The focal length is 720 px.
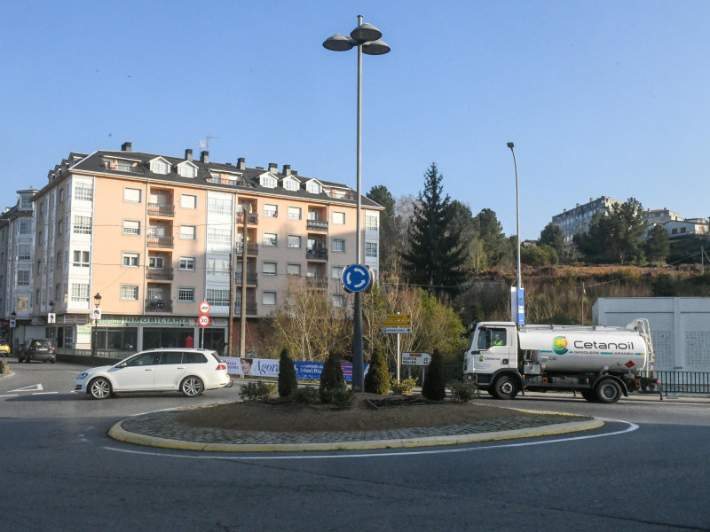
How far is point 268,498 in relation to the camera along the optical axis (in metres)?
7.52

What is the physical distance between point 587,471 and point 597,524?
108 inches

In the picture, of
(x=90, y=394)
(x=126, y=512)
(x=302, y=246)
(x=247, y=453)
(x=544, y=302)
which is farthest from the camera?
(x=302, y=246)

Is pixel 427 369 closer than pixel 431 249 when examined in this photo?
Yes

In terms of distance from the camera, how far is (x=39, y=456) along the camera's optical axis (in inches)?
423

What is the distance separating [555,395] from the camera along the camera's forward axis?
27888mm

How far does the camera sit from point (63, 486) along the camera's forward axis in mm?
8308

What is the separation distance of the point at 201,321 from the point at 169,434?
72.4 ft

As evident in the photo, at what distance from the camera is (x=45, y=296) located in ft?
213

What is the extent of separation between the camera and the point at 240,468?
373 inches

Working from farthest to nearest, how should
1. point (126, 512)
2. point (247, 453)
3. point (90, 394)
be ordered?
point (90, 394), point (247, 453), point (126, 512)

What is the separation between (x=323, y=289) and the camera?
4946 centimetres

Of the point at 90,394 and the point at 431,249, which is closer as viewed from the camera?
the point at 90,394

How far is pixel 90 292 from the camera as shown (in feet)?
195

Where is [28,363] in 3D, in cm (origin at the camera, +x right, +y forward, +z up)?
(-2251, 4939, -671)

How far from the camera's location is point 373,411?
514 inches

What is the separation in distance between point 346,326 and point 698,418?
28310mm

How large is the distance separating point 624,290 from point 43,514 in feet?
195

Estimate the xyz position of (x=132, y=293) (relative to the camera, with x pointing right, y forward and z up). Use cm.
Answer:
(-1909, 6146, -240)

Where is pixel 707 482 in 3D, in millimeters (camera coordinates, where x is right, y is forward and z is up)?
(4060, 8265, -2498)

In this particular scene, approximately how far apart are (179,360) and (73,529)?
1541 cm

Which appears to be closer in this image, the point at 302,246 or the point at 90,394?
the point at 90,394

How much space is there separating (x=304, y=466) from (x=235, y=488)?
5.17 feet
